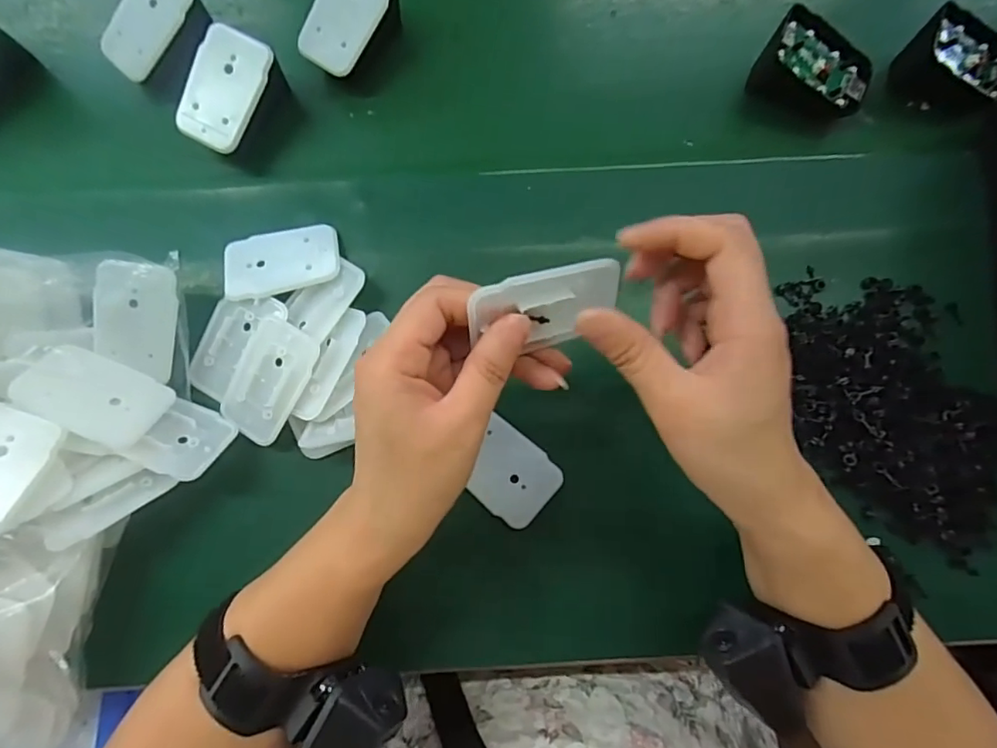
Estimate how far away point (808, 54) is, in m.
0.336
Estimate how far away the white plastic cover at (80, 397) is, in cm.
29.6
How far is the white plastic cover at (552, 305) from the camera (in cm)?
24.2
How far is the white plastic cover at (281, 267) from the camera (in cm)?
33.2
